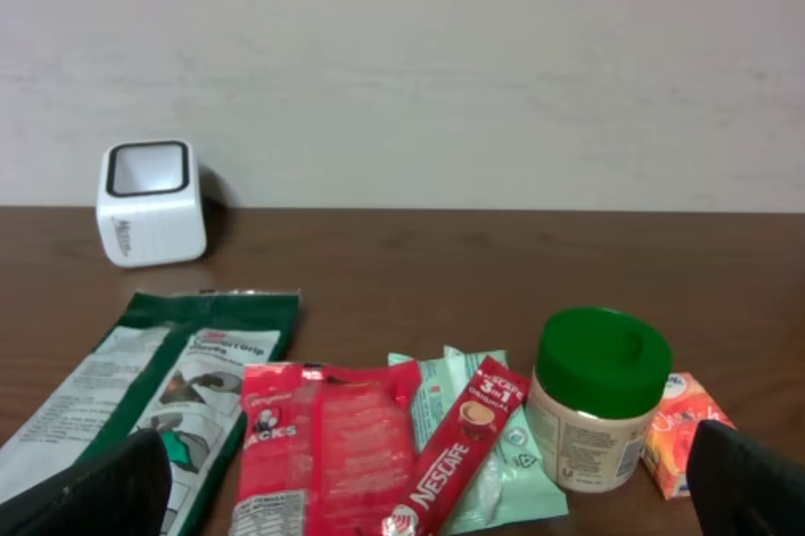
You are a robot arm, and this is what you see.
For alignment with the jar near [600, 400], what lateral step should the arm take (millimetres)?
Estimate: 85 millimeters to the right.
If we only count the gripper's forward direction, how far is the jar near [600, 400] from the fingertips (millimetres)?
The jar near [600, 400]: 130 millimeters.
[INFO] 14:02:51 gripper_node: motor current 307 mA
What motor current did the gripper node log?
The gripper node logged a motor current of 307 mA.
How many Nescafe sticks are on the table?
There is one Nescafe stick on the table.
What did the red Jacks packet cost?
Can't tell from the photo.
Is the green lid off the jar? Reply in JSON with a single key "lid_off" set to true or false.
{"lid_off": false}
